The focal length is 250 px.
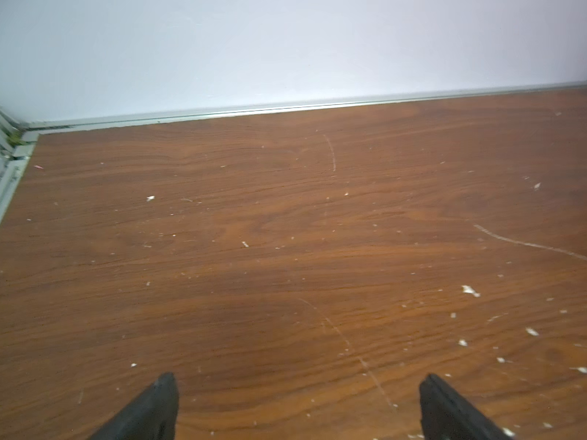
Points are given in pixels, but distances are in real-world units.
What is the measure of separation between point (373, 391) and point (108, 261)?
28.2 cm

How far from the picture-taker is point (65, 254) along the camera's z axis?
10.31 inches

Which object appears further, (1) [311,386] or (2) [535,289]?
(2) [535,289]

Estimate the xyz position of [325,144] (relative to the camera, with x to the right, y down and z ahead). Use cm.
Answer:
(4.6, -10.2, 36.5)

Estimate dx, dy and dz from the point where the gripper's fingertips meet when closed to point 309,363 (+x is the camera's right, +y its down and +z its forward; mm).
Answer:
(13, 62, 117)

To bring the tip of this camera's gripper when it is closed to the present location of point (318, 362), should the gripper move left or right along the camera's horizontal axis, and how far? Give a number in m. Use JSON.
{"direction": "right", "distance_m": 0.021}

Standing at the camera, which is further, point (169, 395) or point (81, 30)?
point (81, 30)

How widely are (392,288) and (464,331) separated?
0.073 meters

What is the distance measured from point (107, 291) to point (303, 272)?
19.4 cm

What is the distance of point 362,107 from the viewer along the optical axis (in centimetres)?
41.9

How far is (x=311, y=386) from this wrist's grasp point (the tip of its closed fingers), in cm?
13.3

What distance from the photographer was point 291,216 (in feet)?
0.958

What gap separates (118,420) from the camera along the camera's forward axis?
0.067 meters

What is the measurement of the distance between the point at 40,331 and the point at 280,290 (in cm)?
21.9

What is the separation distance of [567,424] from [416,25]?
1.543ft

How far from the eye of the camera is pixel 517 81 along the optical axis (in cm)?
46.5

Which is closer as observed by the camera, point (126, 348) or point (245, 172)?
point (126, 348)

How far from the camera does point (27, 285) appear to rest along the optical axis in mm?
243

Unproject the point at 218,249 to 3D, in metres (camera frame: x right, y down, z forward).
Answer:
(-0.081, 0.031, 0.267)

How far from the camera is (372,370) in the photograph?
0.208 metres

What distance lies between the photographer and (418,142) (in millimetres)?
372

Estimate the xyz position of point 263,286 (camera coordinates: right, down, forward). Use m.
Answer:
(-0.030, 0.064, 0.246)

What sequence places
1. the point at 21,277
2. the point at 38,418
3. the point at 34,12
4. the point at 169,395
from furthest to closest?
1. the point at 34,12
2. the point at 21,277
3. the point at 38,418
4. the point at 169,395

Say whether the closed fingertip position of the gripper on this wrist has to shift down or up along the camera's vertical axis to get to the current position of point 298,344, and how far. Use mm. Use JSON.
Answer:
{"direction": "down", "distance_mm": 50}

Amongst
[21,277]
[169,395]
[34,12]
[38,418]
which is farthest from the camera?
[34,12]

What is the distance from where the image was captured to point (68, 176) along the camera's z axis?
32.2 cm

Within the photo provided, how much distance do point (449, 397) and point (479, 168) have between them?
1.181 feet
